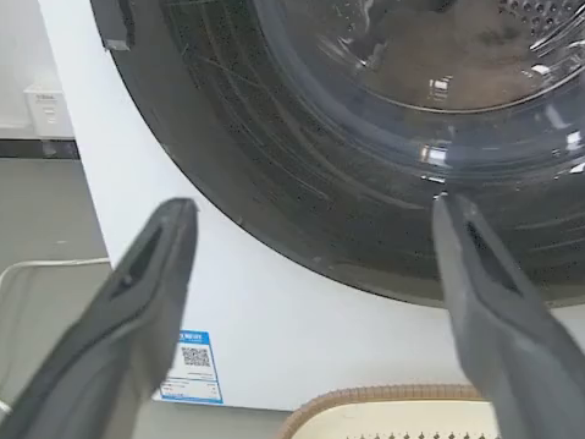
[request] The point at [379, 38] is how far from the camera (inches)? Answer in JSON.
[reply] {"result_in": 16.7}
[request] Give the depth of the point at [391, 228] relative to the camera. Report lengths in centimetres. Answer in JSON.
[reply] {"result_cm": 42.3}
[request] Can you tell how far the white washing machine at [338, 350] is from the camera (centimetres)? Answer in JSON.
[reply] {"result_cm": 56.2}
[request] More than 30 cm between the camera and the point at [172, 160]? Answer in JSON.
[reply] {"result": true}
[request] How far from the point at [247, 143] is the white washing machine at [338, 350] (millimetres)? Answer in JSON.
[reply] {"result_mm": 240}
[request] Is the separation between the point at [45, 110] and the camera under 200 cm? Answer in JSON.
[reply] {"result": true}
